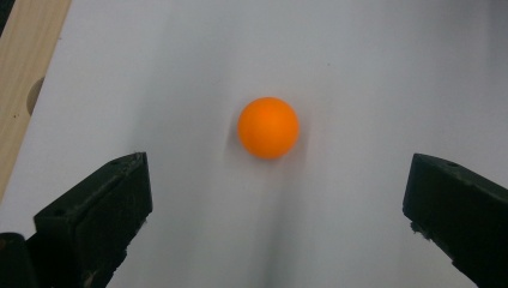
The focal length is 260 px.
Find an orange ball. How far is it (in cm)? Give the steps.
Location: (268, 119)
Endpoints: (267, 97), (267, 159)
Span in pixels = 159 - 97 = 62 px
Actual span: about 3.9 cm
Depth = focal length * actual span / span in pixels = 260 * 3.9 / 62 = 16.4 cm
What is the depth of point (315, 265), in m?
0.172
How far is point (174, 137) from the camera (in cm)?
21.0
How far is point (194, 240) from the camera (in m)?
0.188
